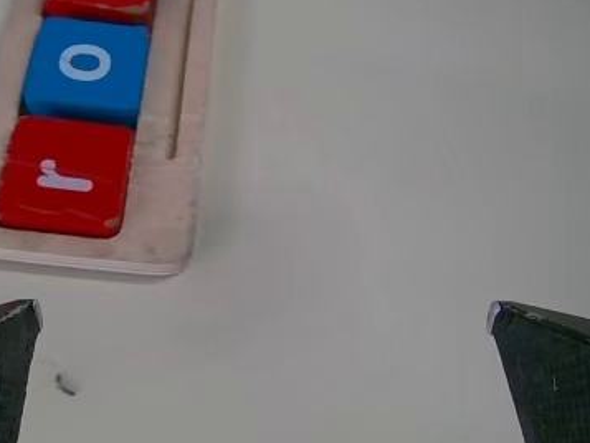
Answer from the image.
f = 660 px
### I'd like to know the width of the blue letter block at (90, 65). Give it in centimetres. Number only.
3.1

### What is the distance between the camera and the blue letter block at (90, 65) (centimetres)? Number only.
17.8

